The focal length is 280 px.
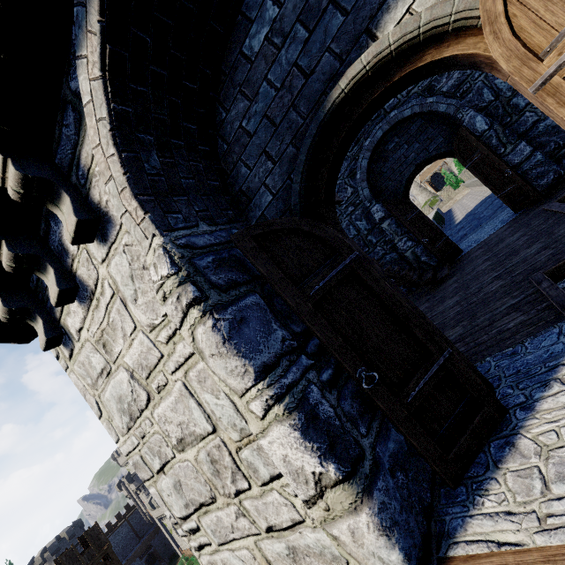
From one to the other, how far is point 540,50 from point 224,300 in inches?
97.7

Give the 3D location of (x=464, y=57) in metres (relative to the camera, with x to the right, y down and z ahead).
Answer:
(1.31, -1.61, 2.03)

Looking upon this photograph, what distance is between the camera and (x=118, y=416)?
353 cm

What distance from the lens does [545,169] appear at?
6.65 metres

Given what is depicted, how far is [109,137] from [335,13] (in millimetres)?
1977

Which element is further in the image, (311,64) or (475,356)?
(475,356)

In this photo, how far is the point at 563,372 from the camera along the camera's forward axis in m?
2.28

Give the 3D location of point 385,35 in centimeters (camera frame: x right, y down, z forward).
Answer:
(73, -175, 200)

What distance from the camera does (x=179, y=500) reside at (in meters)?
3.34

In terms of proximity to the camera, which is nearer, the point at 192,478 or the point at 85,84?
the point at 85,84

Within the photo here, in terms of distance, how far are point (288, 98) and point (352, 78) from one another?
0.63 meters

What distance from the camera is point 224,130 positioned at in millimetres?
2949

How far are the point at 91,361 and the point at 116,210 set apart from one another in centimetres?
221

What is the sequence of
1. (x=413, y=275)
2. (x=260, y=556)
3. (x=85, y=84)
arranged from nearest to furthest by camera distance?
(x=85, y=84) < (x=260, y=556) < (x=413, y=275)

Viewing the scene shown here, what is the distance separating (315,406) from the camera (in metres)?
1.99

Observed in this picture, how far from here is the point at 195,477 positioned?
119 inches

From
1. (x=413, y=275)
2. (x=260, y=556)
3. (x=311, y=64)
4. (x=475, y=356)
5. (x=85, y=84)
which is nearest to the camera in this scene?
(x=85, y=84)

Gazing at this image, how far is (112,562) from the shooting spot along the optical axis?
24094mm

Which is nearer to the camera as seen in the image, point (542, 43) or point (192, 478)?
point (542, 43)

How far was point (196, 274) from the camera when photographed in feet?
6.96

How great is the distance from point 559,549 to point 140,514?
84901mm

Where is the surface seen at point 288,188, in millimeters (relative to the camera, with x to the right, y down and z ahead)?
(57, -926, 2783)

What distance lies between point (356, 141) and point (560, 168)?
4.98m
